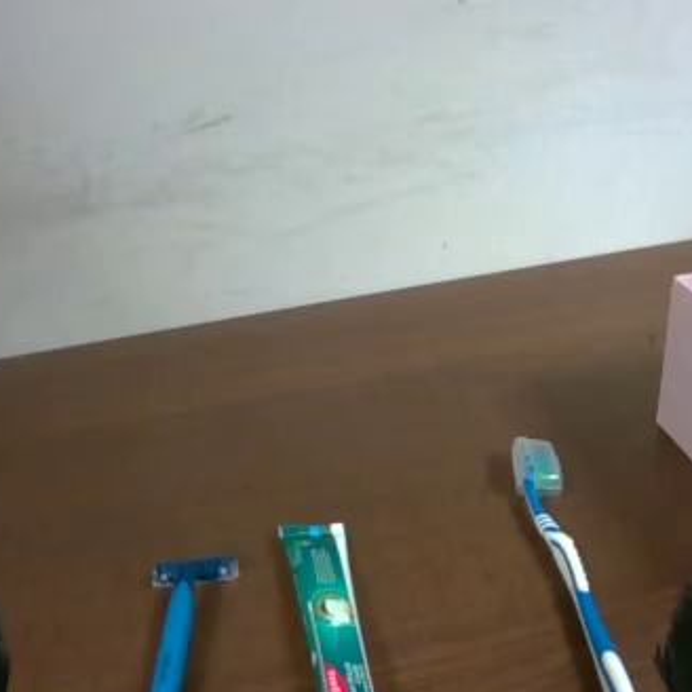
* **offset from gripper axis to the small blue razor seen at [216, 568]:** 6.3 centimetres left / 16.4 centimetres down
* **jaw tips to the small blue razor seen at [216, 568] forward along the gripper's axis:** 19.8 centimetres
